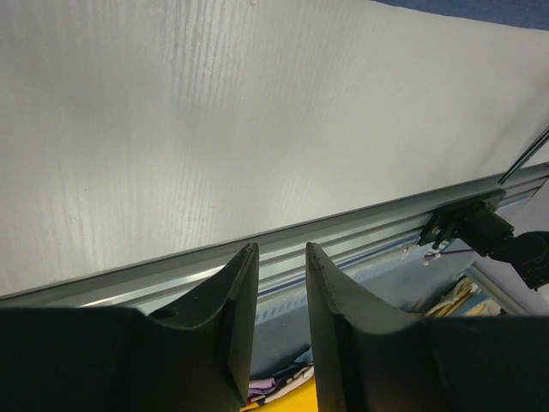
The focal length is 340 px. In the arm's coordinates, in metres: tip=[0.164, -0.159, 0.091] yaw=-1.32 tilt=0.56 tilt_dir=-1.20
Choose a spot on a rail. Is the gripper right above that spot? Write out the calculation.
Rail: pixel (343, 236)
Spot straight below the gripper: (208, 154)
Offset right in the image: about 0.132 m
Offset up in the image: about -0.170 m
Image right, in the arm's axes = (cos(yaw), sin(yaw)) = (cos(-1.32), sin(-1.32)) = (0.248, -0.969)
Image up, in the arm's axes = (-sin(yaw), cos(yaw)) = (0.969, 0.248)
Move = offset right * image right + offset up * image up = 0.132 * (0.248, -0.969) + (-0.170) * (0.969, 0.248) = (-0.132, -0.170) m
Target = tip + move = (0.164, -0.159) + (-0.132, -0.170) = (0.032, -0.329) m
Distance to move = sqrt((-0.132)^2 + (-0.170)^2) = 0.215 m
Lined up (within 0.02 m)? 0.215 >= 0.02, so no
